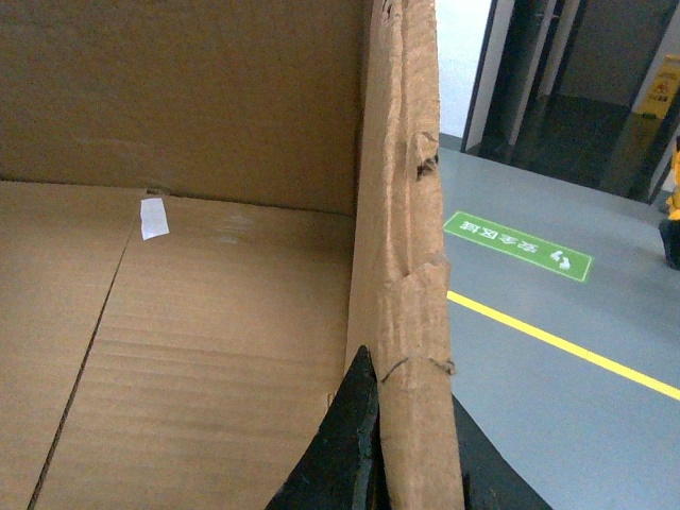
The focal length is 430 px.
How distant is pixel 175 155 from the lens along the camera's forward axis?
0.263 meters

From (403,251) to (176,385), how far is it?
0.212m

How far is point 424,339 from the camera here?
0.069m

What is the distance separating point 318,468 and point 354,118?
0.602 feet

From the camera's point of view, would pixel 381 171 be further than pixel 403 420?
Yes

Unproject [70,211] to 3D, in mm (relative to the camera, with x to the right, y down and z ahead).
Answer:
(-193, -35, 297)

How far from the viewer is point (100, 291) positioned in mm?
272

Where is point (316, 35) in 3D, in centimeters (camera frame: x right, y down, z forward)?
(-1.2, -9.3, 17.4)

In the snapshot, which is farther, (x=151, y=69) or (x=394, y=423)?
(x=151, y=69)

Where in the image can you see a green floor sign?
(515, 244)

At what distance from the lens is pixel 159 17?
0.175 meters

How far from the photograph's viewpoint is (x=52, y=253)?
0.284 m

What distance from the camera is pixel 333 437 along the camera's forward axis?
68 millimetres

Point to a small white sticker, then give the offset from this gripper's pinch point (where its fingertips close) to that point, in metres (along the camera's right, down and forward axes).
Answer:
(155,219), offset (-0.141, -0.053, 0.194)

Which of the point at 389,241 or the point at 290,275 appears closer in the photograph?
the point at 389,241

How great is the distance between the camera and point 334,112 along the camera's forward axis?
0.695 ft

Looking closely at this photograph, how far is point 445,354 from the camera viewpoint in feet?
0.220

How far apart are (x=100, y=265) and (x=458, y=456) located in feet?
0.924
